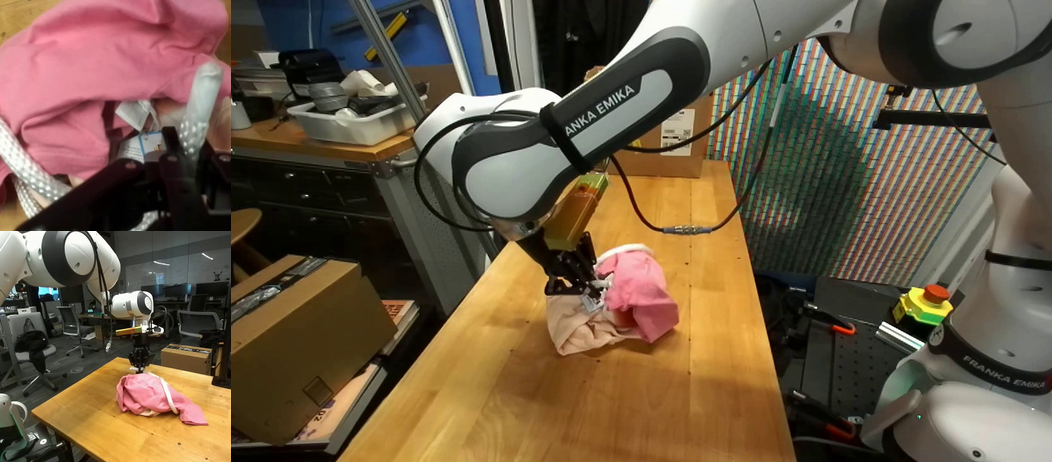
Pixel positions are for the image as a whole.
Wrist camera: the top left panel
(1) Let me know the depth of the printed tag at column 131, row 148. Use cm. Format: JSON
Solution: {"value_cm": 19.1}
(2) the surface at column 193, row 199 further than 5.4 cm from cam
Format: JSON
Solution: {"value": true}
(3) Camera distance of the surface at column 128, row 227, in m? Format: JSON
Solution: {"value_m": 0.122}
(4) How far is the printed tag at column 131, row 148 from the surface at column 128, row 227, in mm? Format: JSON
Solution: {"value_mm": 74}
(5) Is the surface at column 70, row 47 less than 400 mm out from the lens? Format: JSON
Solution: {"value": true}
